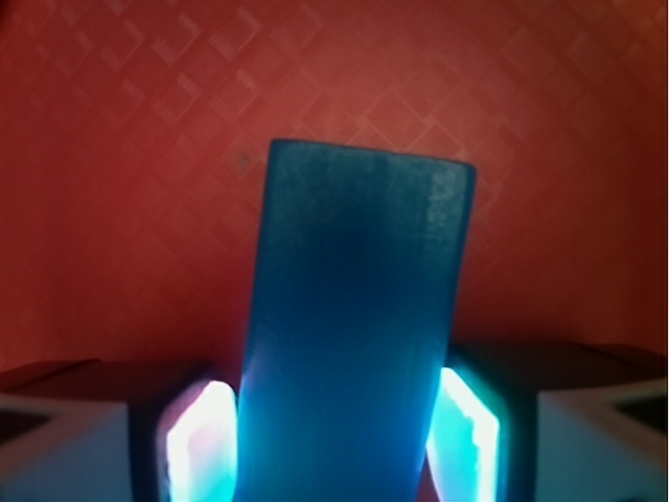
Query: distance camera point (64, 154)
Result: Estimated at 82 mm.
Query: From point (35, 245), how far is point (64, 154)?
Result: I'd say 25 mm.
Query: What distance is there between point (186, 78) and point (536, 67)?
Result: Somewhere around 79 mm.
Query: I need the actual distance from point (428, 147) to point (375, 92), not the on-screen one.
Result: 17 mm or so.
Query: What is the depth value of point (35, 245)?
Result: 86 mm or so.
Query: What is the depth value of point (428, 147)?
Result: Looks like 76 mm.
